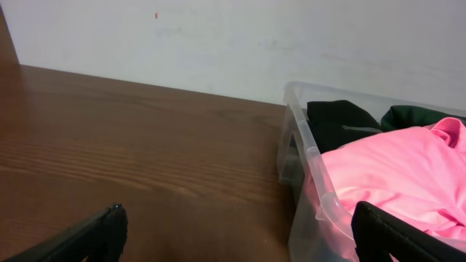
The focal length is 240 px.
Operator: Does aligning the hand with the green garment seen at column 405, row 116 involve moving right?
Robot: yes
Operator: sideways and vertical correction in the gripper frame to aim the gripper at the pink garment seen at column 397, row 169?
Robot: right by 15.3 centimeters / down by 5.7 centimeters
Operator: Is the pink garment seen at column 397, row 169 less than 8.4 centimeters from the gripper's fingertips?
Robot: no
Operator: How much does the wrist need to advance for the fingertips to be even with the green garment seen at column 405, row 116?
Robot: about 24.1 centimeters
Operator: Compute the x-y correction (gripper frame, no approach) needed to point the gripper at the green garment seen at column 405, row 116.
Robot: right by 24.4 centimeters / down by 5.7 centimeters
